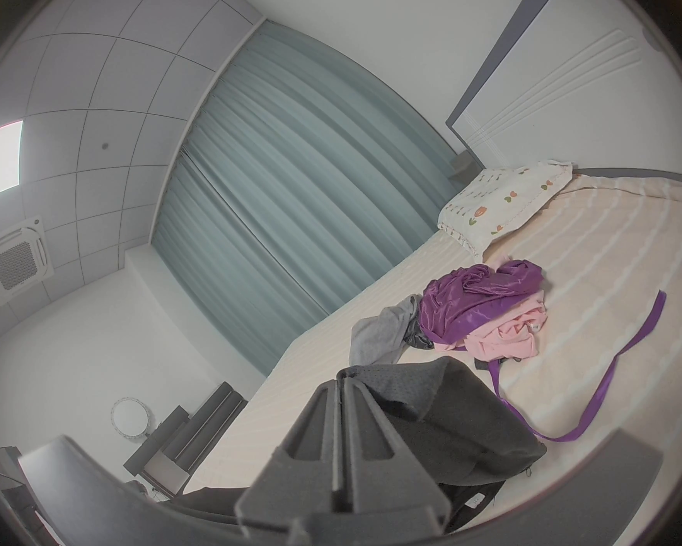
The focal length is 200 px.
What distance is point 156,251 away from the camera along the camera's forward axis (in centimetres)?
237.9

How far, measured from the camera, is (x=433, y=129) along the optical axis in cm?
118.6

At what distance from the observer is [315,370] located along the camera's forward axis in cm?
82.4

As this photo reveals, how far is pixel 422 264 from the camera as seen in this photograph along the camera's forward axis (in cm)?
90.8

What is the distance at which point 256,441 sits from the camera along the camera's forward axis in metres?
0.600

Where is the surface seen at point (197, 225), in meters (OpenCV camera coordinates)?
(-1.648, -0.564, 1.970)

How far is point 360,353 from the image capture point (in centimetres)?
50.2

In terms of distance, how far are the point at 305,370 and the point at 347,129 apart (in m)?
1.632

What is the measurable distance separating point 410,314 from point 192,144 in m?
2.631

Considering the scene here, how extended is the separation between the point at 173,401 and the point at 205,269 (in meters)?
1.779

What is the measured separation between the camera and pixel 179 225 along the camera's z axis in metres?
2.057

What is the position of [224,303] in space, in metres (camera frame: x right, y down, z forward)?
(-1.473, 0.378, 2.276)

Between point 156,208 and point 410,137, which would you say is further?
point 156,208

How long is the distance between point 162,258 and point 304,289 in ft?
8.059

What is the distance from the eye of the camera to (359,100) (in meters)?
1.224

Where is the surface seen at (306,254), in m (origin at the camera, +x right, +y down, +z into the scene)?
(-0.309, -0.161, 1.751)

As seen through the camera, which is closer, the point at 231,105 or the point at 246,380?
the point at 231,105

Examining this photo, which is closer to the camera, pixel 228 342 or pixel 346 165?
pixel 346 165

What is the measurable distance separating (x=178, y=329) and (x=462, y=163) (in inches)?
134.15

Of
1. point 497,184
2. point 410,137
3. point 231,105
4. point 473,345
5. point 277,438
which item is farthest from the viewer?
point 231,105

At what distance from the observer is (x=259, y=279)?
1.981 meters

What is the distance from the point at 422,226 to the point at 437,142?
0.628 m

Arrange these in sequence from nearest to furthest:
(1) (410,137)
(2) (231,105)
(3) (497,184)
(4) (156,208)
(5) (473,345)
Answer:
(5) (473,345) → (3) (497,184) → (1) (410,137) → (2) (231,105) → (4) (156,208)
